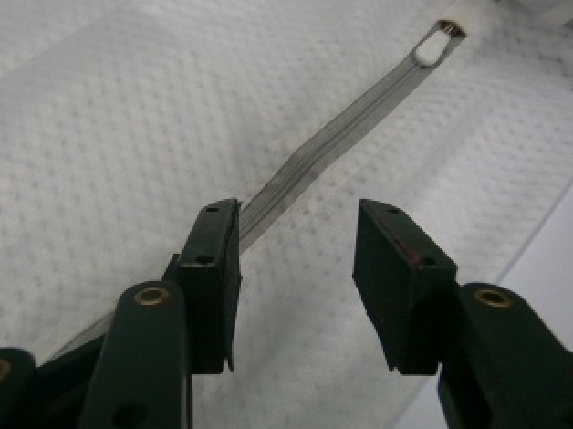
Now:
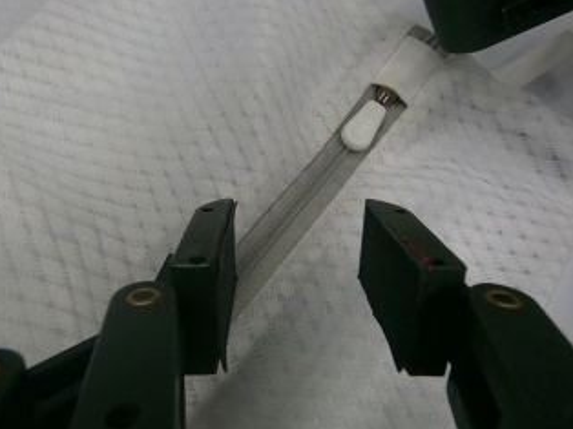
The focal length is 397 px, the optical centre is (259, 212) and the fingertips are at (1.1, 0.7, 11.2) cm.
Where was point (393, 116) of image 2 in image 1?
[455, 43]
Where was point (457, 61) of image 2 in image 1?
[507, 3]
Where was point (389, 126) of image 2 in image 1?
[452, 50]
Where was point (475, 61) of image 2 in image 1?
[521, 3]
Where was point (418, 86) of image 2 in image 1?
[476, 21]
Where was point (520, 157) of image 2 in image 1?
[557, 78]
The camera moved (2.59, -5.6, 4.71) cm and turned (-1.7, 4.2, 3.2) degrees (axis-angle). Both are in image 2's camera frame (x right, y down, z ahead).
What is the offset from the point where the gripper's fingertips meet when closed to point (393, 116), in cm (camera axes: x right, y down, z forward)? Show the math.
In image 1: (455, 43)
Lens distortion: small
With the camera's turn undone = (455, 43) rotated by (1.7, -4.2, -3.2) degrees = (413, 25)
Parallax in y = 25 − 116 = -91 px
Pixels from centre = 25 − 212 = -187 px
Depth = (focal length × move down − pixels from centre × move ahead) ÷ parallax = (397 × (-5.6) − (-187) × 4.71) ÷ (-91) = (-2223.2 − (-880.77)) ÷ (-91) = -1342.43 ÷ (-91) = 14.8 cm
Right of the camera = (x − centre x) × depth ÷ focal length = (393 − 259) × 14.8 ÷ 397 = 5.0 cm
Down from the camera = (y − centre y) × depth ÷ focal length = (116 − 212) × 14.8 ÷ 397 = -3.6 cm
Offset = (right, down, depth) − fingertips = (5.0, -3.6, 14.8) − (1.1, 0.7, 11.2) = (3.9, -4.3, 3.6) cm
Between the fingers? no
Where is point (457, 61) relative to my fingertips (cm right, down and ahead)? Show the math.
In image 1: (507, 3)
Lens distortion: small
With the camera's turn undone = (507, 3) rotated by (1.7, -4.2, -3.2) degrees = (460, -16)
Parallax in y = -16 − 61 = -77 px
Pixels from centre = -16 − 212 = -228 px
Depth = (focal length × move down − pixels from centre × move ahead) ÷ parallax = (397 × (-5.6) − (-228) × 4.71) ÷ (-77) = (-2223.2 − (-1073.88)) ÷ (-77) = -1149.32 ÷ (-77) = 14.9 cm
Right of the camera = (x − centre x) × depth ÷ focal length = (457 − 259) × 14.9 ÷ 397 = 7.4 cm
Down from the camera = (y − centre y) × depth ÷ focal length = (61 − 212) × 14.9 ÷ 397 = -5.7 cm
Offset = (right, down, depth) − fingertips = (7.4, -5.7, 14.9) − (1.1, 0.7, 11.2) = (6.3, -6.4, 3.7) cm
Between the fingers? no
